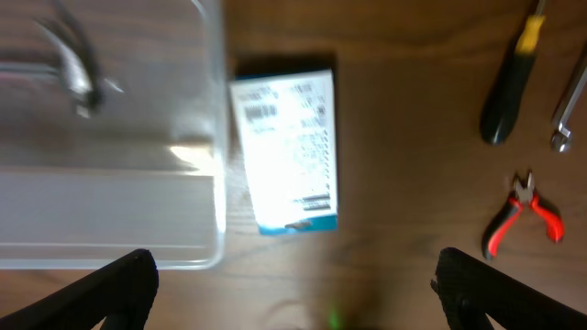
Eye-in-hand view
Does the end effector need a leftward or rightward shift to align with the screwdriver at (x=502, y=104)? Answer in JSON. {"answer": "right"}
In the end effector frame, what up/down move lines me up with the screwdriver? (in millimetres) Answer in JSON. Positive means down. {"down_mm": -15}
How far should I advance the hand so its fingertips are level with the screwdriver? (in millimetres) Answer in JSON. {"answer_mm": 166}
